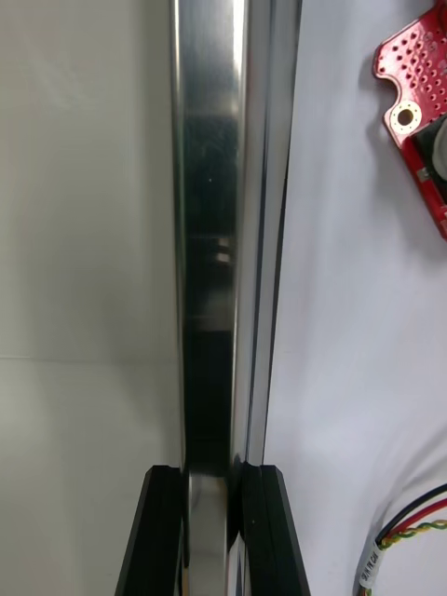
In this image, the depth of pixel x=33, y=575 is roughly 141 mm.
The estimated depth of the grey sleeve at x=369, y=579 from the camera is 140 mm.
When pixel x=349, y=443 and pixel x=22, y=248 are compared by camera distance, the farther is pixel x=349, y=443.
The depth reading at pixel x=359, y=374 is 109 mm.
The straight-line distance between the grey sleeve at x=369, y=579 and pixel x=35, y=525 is 127 mm.
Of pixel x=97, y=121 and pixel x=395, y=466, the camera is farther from pixel x=395, y=466.
